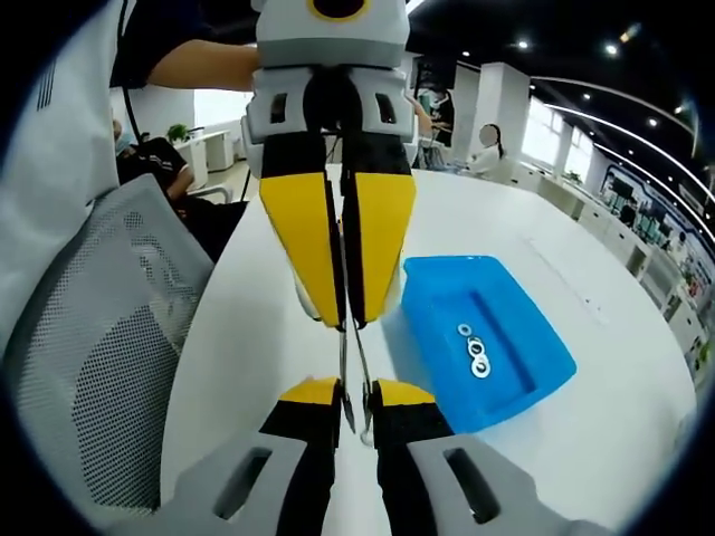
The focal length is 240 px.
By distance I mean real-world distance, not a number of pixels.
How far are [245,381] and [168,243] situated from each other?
0.193 metres

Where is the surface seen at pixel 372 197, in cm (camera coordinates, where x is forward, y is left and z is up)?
(7.2, -0.4, 2.4)

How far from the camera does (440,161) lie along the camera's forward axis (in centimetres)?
222.9

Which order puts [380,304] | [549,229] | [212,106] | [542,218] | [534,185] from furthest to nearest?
[212,106] > [534,185] > [542,218] > [549,229] > [380,304]

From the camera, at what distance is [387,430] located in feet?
0.210

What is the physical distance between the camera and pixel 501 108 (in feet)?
8.810

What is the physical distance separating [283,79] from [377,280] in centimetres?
10.7

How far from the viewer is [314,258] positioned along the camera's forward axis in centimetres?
6.6

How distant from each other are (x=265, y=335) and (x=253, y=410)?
7.5 cm

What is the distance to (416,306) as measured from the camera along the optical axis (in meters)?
0.211

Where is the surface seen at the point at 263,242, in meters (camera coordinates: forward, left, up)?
(0.325, 0.142, 0.044)

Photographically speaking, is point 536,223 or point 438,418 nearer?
point 438,418

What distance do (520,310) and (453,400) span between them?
0.422 feet

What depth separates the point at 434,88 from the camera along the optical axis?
140.3cm

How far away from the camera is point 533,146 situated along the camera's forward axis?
10.341 ft

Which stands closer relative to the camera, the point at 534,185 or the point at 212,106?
the point at 534,185

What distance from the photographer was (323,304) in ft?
0.215

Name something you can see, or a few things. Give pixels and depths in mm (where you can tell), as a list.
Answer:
- container (525, 367): 183 mm
- mesh chair (112, 367)
